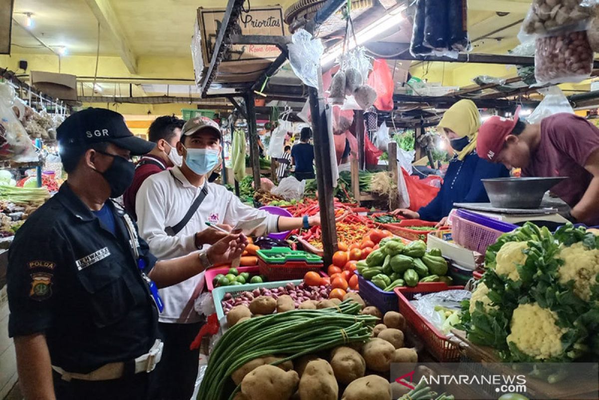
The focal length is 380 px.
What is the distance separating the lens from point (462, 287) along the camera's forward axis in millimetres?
2172

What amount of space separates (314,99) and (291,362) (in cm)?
211

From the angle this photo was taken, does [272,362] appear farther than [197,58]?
No

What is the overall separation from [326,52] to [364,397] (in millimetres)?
2986

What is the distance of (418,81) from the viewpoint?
25.9ft

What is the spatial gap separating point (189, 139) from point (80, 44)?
8622 mm

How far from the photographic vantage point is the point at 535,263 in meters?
1.23

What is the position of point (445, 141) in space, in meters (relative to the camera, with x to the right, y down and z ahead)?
(1.81, -0.73, 4.80)

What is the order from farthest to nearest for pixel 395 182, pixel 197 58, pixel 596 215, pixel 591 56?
pixel 395 182 > pixel 197 58 > pixel 596 215 > pixel 591 56

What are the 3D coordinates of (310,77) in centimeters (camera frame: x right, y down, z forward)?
(9, -96, 301)

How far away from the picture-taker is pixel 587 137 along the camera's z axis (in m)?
2.91

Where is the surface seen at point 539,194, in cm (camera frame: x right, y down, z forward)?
(129, -3, 207)

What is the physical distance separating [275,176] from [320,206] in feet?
18.9

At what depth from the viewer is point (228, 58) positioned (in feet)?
13.4

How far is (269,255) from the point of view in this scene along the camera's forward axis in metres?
3.27

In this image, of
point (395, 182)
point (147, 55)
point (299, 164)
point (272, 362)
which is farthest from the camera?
point (147, 55)

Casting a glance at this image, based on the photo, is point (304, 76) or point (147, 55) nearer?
point (304, 76)

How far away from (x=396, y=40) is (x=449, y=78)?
30.5 feet

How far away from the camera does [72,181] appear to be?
76.9 inches

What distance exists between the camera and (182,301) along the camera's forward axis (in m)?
3.02

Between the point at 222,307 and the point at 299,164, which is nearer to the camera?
the point at 222,307

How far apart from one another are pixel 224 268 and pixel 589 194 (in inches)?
116

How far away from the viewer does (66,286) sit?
5.84ft
